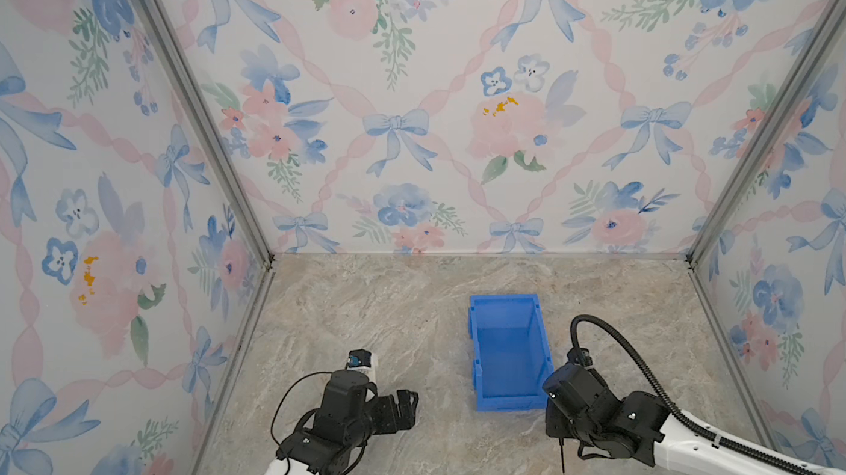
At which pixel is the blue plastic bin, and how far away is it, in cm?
(511, 357), 104.7 cm
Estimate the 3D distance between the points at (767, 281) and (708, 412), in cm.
31.9
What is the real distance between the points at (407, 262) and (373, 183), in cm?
23.2
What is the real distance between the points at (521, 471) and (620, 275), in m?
0.59
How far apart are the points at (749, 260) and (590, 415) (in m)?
0.71
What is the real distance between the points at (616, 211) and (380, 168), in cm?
60.1
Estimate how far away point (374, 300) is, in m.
1.13
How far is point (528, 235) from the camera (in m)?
1.21
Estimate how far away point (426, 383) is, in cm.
99.0
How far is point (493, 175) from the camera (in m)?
1.07
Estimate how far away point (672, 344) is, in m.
1.05
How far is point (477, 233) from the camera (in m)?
1.21
